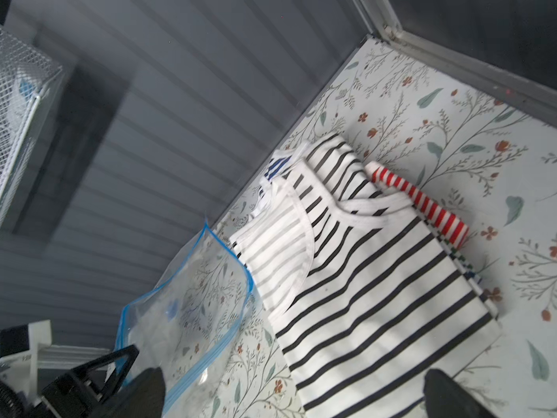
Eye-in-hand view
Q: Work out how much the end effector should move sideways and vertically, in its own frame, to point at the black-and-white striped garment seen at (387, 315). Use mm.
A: right: 79, down: 77
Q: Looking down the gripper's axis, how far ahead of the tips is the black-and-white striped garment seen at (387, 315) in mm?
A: 117
